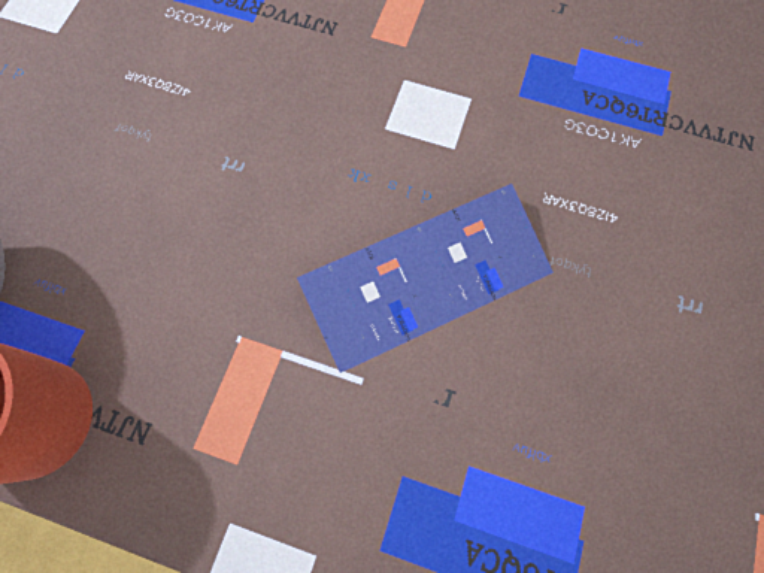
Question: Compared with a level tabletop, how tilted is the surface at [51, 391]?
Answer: Approximately 89°

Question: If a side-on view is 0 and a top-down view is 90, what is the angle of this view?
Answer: Approximately 72°

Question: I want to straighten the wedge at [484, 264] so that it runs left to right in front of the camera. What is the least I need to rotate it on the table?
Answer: Approximately 26°

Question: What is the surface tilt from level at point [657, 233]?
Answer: Approximately 0°

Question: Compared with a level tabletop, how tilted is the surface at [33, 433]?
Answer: Approximately 89°

